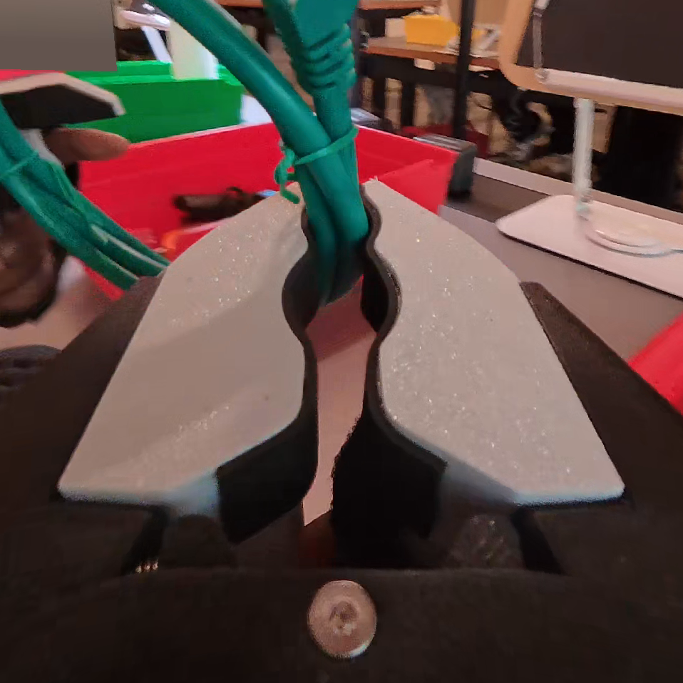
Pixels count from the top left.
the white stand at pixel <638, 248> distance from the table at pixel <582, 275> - 3.1 inches
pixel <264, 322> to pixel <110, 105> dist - 6.0 inches
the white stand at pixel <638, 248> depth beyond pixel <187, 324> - 18.2 inches
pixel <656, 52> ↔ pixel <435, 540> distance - 21.1 inches
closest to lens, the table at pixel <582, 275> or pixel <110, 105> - Pixel <110, 105>
